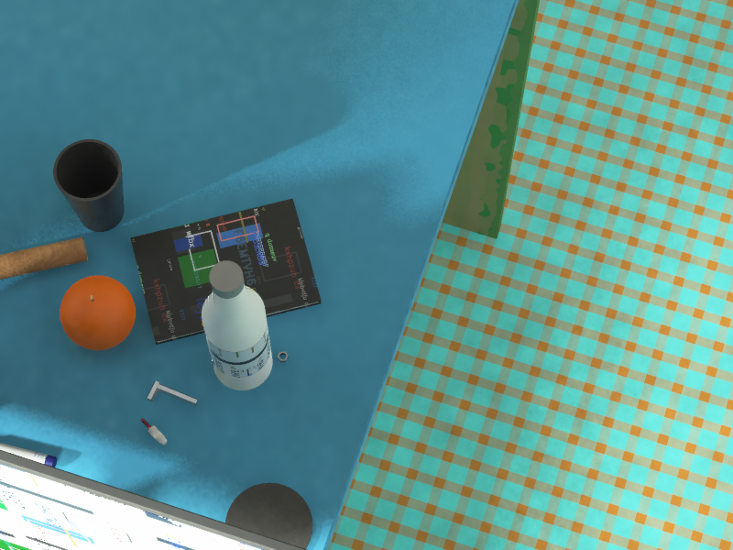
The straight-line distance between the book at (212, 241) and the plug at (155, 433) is 0.2 meters.
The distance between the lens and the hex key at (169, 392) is 1.8 meters.
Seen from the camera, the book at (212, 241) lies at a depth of 1.8 meters.
